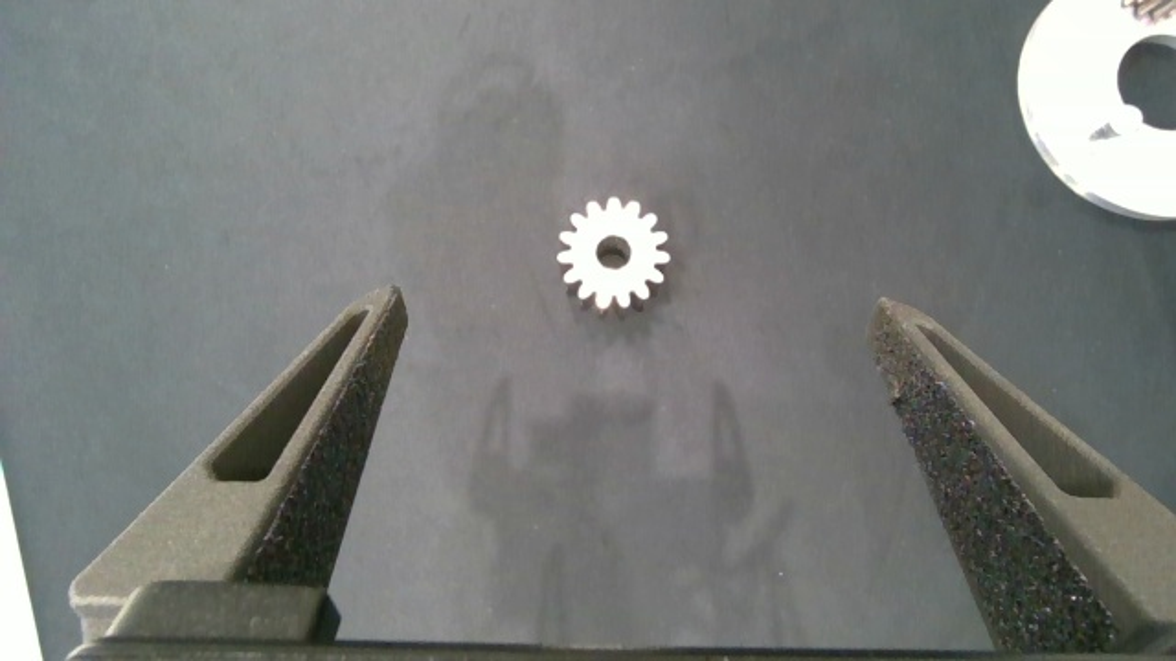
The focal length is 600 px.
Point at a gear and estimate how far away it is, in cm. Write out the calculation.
Location: (614, 256)
Edges: (581, 300), (640, 215)
Size in pixels = √((640 − 581)² + (300 − 215)²) = 103 px
True size ≈ 4.7 cm
Distance from the camera = focal length × true size ÷ size in pixels = 600 × 4.7 ÷ 103 = 27.4 cm
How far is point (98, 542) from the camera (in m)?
0.28
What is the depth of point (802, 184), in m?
0.30
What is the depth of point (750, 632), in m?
0.28
